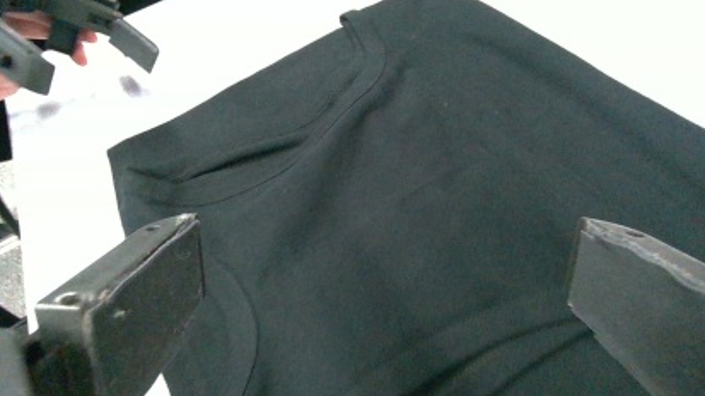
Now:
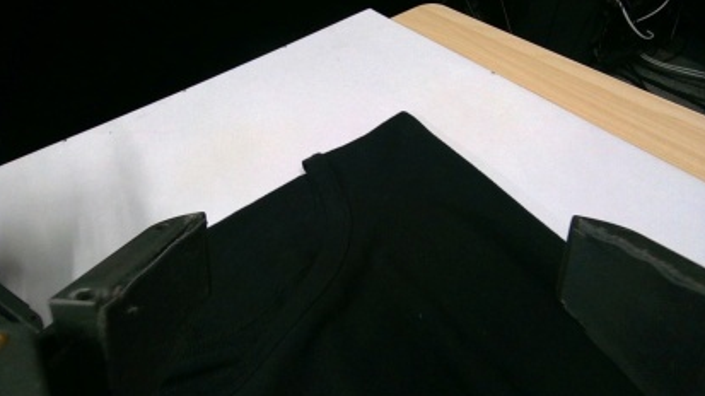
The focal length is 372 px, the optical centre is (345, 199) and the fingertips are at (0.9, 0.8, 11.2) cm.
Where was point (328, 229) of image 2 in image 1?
[366, 61]
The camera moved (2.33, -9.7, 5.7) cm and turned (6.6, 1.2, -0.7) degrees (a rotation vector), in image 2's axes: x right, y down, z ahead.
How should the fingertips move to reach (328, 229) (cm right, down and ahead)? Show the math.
Same point in image 1: (366, 61)
Lens distortion: small
With the camera's turn undone = (366, 61) rotated by (-6.6, -1.2, 0.7) degrees = (359, 108)
Shift in y = 108 - 229 = -121 px
Pixels from centre = 108 - 199 = -91 px
Depth = (focal length * move down - pixels from centre * move ahead) / shift = (372 * (-9.7) - (-91) * 5.7) / (-121) = (-3608.4 - (-518.7)) / (-121) = -3089.7 / (-121) = 25.5 cm
Right of the camera = (x - centre x) * depth / focal length = (328 - 345) * 25.5 / 372 = -1.2 cm
Down from the camera = (y - centre y) * depth / focal length = (229 - 199) * 25.5 / 372 = 2.1 cm
From the fingertips = (right, down, depth) - fingertips = (-1.2, 2.1, 25.5) - (0.9, 0.8, 11.2) = (-2.1, 1.3, 14.3) cm
Is that point where the fingertips would close? no
